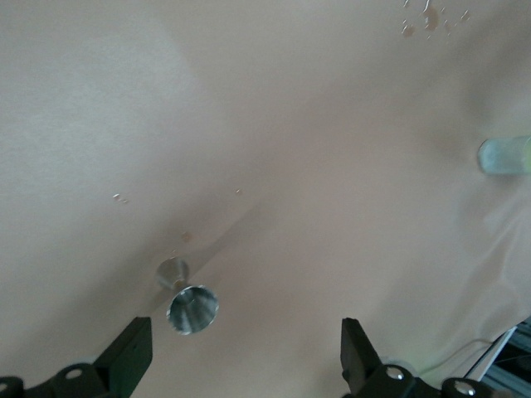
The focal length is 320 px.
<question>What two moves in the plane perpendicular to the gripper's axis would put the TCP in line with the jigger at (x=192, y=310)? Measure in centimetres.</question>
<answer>Left by 6.3 centimetres; down by 5.5 centimetres.</answer>
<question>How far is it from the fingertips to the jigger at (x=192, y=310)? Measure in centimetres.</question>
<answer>Roughly 16.3 centimetres.</answer>
